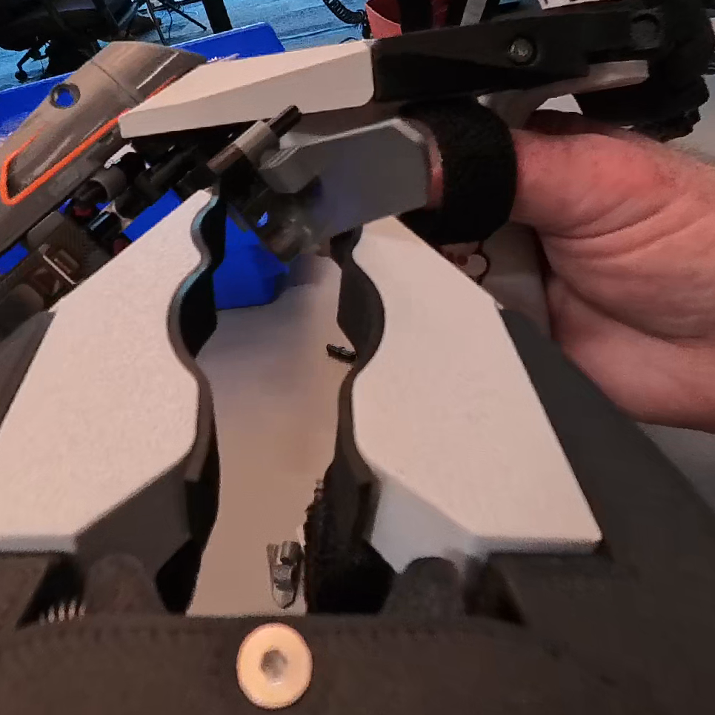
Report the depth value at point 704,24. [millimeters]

~188 mm

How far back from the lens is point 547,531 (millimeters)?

~71 mm

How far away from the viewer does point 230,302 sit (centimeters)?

~35.1 cm

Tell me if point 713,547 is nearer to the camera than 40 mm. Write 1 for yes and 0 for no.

0

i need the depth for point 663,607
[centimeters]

~6.6 cm

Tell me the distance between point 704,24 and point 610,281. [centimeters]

~9.3 cm

